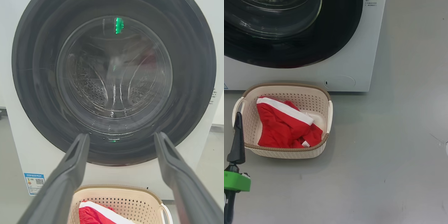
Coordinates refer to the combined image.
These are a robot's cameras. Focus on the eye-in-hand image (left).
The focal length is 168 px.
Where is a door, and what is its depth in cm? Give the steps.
Location: (197, 73)
Opposite edges: (13, 76), (215, 76)
Span in pixels = 215 - 13 = 202 px
True span: about 41.7 cm
Depth = focal length * true span / span in pixels = 168 * 41.7 / 202 = 34.7 cm
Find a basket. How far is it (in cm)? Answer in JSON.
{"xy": [118, 194], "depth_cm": 49.4}
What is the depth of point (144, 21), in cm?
34.6
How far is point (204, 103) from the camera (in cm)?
35.9
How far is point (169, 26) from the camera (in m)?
0.334
